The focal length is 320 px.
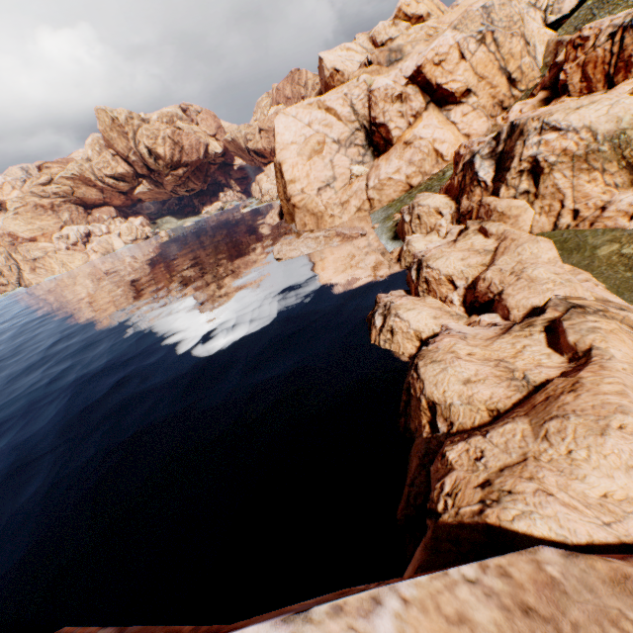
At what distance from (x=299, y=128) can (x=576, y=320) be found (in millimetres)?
59843

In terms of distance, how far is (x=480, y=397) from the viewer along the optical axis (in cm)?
1045

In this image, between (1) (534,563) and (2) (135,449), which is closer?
(1) (534,563)

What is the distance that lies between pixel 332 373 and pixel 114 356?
25486mm

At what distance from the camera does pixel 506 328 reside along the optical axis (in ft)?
46.4

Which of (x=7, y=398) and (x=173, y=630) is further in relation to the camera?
(x=7, y=398)

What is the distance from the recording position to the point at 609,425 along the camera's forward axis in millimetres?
6902

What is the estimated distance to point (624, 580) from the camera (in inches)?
179

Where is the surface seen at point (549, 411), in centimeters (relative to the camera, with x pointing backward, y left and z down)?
(-807, -594, 243)

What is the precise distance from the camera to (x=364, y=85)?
56.7 metres

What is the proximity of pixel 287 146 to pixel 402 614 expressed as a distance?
64.0 m

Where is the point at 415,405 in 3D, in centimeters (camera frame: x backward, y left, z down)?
(-1238, -389, 346)

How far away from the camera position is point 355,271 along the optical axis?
108 ft

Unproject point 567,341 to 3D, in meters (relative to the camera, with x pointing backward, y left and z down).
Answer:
(-10.70, -8.48, 0.85)

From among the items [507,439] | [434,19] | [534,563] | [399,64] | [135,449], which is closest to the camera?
[534,563]

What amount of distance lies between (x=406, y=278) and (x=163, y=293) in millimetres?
37644

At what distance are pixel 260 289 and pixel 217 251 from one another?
31958 mm

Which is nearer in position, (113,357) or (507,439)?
(507,439)

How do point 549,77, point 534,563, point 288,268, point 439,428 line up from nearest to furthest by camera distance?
point 534,563
point 439,428
point 288,268
point 549,77

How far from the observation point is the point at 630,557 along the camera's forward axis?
16.7 feet

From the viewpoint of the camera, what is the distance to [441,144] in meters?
48.7

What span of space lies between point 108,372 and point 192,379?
11572 mm

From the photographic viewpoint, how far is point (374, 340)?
69.3 feet
